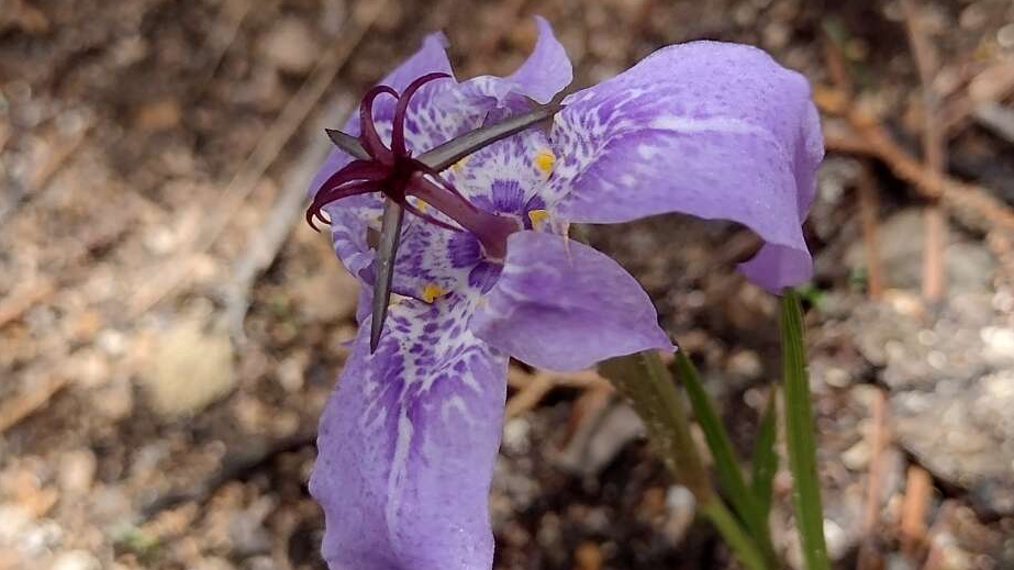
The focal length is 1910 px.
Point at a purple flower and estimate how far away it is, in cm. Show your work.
Location: (517, 277)
Edge pixels: (324, 551), (683, 47)
Size in pixels = √((683 - 324)² + (551 - 47)²) = 619 px
Physical size ≈ 5.0 cm
Depth = focal length · physical size / size in pixels = 1910 · 5.0 / 619 = 15.4 cm
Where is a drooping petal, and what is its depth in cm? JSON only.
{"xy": [412, 477], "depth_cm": 15.1}
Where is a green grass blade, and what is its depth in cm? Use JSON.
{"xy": [808, 487], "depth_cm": 16.8}
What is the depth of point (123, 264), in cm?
23.9
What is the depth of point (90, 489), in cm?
22.2
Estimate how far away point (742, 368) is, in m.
0.213
